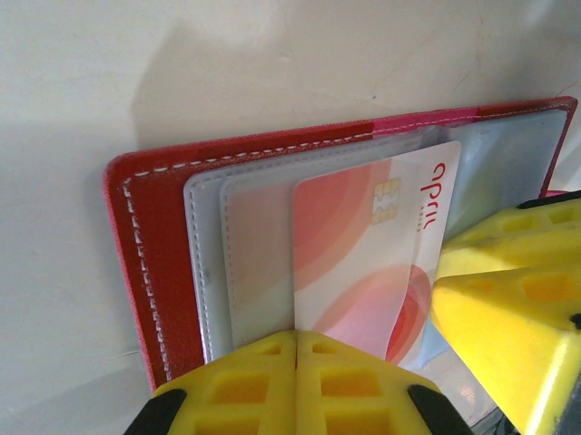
Looking at the point at [536, 196] and the point at [141, 207], the one further back is the point at [536, 196].
The point at [150, 348] lies at roughly 7.2 cm from the camera.
By my estimate, the point at [462, 225] is 11.7 cm from the camera.
The estimated distance from the point at [462, 225] to the point at [377, 35] is 6.8 cm.
